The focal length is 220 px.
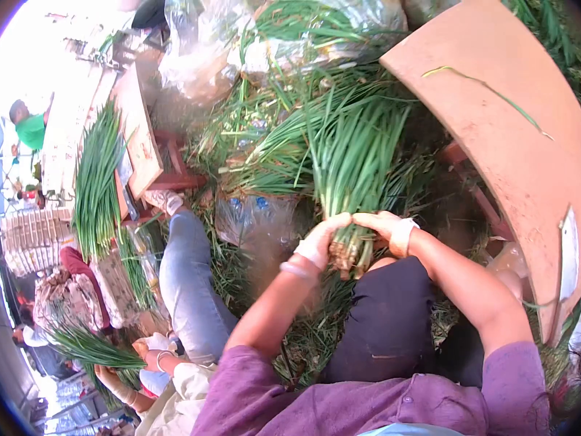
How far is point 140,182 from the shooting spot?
1.415 feet

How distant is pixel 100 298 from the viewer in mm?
971

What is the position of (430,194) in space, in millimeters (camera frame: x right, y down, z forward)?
(413, -67, 566)

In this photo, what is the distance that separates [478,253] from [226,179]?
79.6 cm

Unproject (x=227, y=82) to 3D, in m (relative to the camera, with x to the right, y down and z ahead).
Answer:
(-0.237, -0.496, 0.688)

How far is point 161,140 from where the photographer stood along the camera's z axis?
747 millimetres

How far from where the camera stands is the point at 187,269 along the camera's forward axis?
1.385 ft

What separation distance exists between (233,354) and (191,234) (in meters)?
0.35

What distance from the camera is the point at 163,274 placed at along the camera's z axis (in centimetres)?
41.1

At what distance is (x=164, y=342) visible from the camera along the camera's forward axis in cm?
53.9

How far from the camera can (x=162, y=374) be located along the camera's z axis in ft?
1.75

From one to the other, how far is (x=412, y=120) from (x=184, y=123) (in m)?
0.87

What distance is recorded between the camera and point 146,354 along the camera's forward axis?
440mm

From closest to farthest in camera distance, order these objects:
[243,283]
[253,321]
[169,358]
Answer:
[253,321]
[169,358]
[243,283]

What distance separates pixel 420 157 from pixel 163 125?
3.677ft

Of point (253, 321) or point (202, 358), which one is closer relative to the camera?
point (253, 321)

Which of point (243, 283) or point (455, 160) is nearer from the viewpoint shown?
point (455, 160)

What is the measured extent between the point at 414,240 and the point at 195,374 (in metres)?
0.49

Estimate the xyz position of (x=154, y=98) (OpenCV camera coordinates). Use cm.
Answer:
(-76.0, -65.2, 93.0)

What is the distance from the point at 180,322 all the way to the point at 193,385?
5.61 inches

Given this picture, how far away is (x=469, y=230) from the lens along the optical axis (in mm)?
515

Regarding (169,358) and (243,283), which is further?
(243,283)

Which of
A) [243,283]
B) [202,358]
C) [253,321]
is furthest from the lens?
[243,283]
